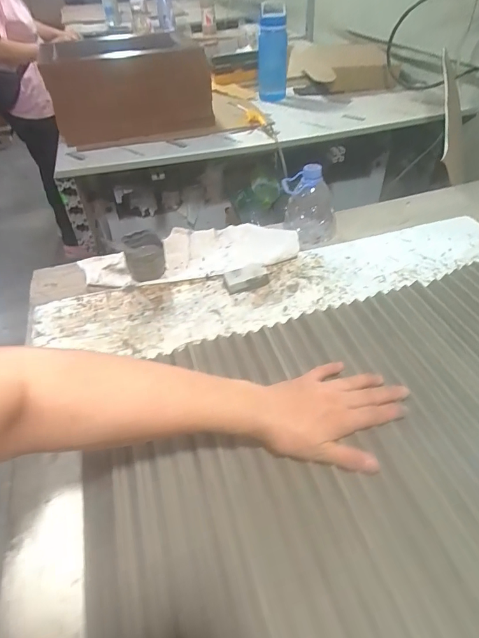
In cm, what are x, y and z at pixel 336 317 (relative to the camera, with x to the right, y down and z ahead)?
(12.8, -0.2, 52.4)

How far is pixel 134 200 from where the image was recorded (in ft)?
5.094

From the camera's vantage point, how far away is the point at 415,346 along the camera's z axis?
0.469 meters

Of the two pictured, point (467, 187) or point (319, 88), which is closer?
point (467, 187)

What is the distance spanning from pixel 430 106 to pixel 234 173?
28.42 inches

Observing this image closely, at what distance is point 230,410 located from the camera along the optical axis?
0.337 metres

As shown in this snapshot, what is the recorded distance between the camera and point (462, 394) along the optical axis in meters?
0.418

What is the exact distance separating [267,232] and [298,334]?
0.973 feet

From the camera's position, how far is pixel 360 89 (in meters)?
1.477

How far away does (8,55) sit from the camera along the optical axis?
1774mm

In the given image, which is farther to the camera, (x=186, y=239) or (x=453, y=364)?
(x=186, y=239)

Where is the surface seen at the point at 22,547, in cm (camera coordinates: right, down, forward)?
(-20.7, 21.8, 37.7)

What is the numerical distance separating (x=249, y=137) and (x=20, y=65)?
1259 millimetres

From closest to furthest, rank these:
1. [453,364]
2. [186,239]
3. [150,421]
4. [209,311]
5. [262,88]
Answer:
[150,421], [453,364], [209,311], [186,239], [262,88]

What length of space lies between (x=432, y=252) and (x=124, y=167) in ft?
2.957

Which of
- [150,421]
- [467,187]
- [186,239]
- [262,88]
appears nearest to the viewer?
[150,421]

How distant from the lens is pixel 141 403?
296 mm

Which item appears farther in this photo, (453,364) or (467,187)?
(467,187)

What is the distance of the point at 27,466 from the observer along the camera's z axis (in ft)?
1.452

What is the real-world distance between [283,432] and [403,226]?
59.2 centimetres

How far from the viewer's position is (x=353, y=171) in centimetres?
171.1

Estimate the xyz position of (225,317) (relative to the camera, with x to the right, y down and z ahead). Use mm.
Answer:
(-21, -2, 606)

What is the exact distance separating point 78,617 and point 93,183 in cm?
133.1
